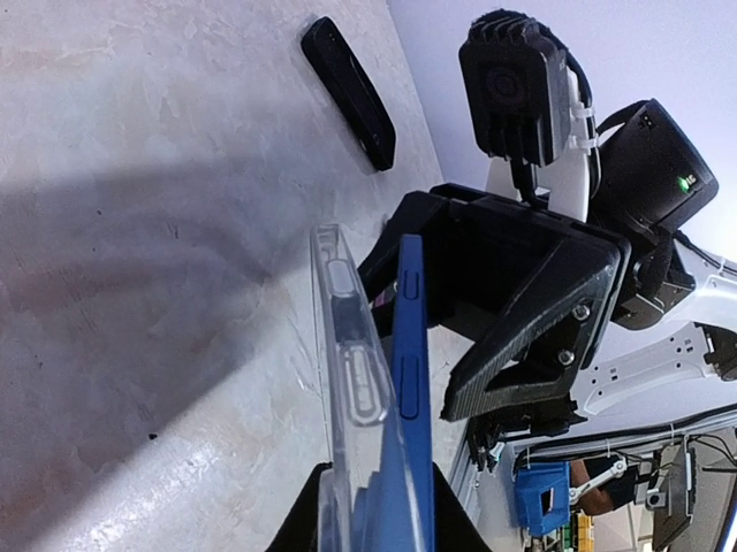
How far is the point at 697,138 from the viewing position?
0.52 meters

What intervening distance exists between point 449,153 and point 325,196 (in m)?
0.45

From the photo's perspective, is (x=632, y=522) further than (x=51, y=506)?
Yes

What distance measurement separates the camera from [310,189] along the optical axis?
0.860ft

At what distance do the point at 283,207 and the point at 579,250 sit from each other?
6.36 inches

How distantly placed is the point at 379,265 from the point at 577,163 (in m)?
0.09

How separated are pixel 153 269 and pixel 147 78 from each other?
0.288 ft

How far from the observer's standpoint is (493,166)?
18.0cm

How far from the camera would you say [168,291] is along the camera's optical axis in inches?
5.79

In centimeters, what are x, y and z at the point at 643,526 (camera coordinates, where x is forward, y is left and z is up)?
(294.3, -279.3, -254.9)

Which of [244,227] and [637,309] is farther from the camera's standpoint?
[637,309]

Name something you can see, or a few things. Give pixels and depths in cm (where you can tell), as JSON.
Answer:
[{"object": "clear phone case", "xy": [347, 380]}, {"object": "blue phone", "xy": [413, 380], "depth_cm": 8.0}]

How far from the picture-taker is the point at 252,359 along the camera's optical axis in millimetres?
183

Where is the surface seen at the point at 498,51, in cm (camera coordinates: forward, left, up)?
(11.8, -4.3, 7.6)

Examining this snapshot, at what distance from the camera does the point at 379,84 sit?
44.9 cm

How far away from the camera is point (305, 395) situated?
214 millimetres

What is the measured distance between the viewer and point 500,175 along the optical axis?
0.18 m

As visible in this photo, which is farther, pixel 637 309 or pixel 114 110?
pixel 637 309
